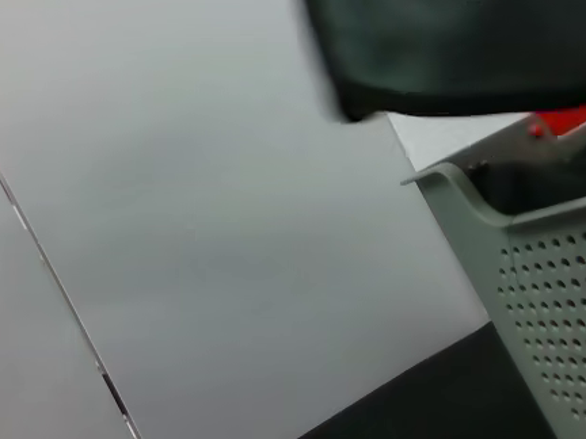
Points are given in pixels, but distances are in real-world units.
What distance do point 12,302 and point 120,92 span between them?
223mm

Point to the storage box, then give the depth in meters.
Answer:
[579,304], 0.400 meters

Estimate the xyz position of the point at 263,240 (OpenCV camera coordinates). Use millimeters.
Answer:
(-29, 21, 825)

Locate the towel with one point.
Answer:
[484, 4]

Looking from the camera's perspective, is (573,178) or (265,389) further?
(265,389)

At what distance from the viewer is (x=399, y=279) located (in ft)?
2.91

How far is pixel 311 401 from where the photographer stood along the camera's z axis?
2.653 feet

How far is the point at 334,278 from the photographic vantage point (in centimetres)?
85.2

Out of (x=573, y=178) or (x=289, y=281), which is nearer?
(x=573, y=178)

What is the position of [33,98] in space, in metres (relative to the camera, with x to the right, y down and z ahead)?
(-0.237, -0.111, 0.747)

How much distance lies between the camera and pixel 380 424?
0.72 m

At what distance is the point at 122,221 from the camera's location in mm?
764

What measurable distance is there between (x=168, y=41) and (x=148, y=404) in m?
0.35

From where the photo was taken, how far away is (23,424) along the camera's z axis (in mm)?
694

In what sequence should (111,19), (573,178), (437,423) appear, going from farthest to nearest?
(111,19), (437,423), (573,178)

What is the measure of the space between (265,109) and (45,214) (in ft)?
0.83

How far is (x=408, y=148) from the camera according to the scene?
0.95 m

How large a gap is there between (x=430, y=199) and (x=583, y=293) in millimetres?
105

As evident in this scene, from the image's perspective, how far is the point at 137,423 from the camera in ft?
2.41
